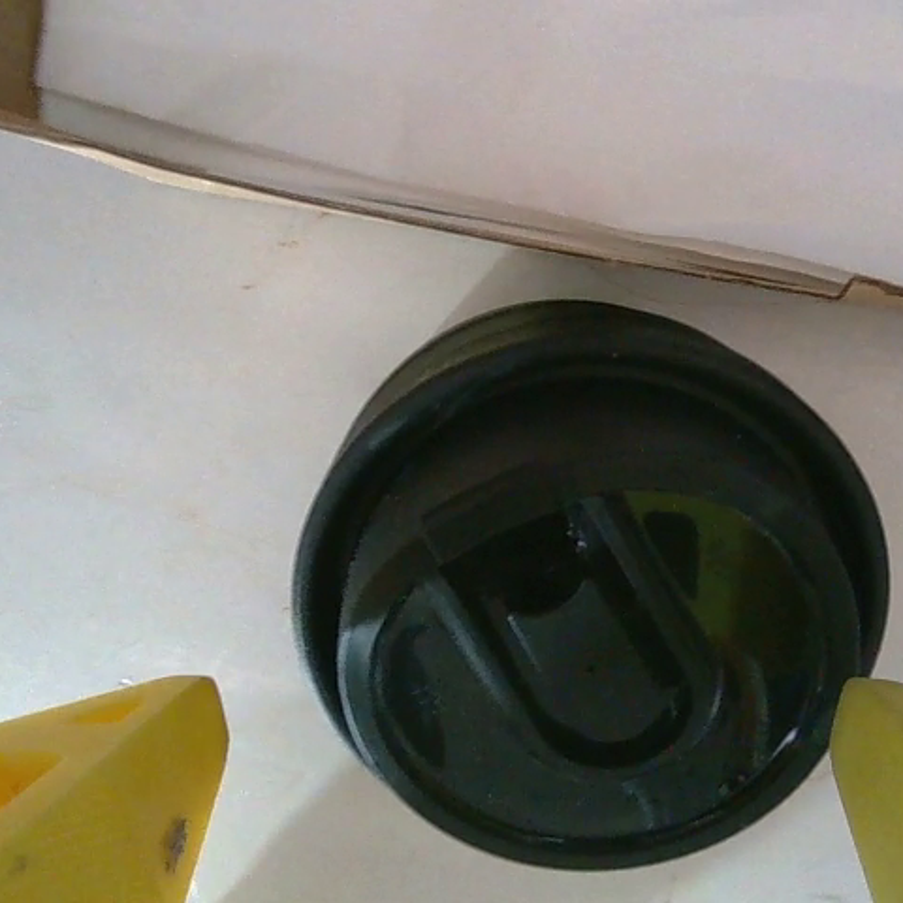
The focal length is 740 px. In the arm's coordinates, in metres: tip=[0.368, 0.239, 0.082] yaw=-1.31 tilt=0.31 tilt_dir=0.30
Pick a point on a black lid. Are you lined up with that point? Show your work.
Black lid: at (591, 563)
Going straight down, the gripper lands at: (530, 671)
Gap right in the picture ≈ 0.009 m
Gap up in the picture ≈ 0.016 m
Picture right, in the arm's axes = (cos(yaw), sin(yaw)) = (cos(-1.31), sin(-1.31)) = (0.258, -0.966)
Picture up, in the arm's axes = (-sin(yaw), cos(yaw)) = (0.966, 0.258)
Move = gap right · picture right + gap up · picture up = 0.009 · (0.258, -0.966) + 0.016 · (0.966, 0.258) = (0.018, -0.005) m
New position = tip + move = (0.368, 0.239) + (0.018, -0.005) = (0.386, 0.234) m
Length of the move = √(0.018² + (-0.005)²) = 0.019 m
Lined up (within 0.02 m)? 0.019 < 0.02, so yes
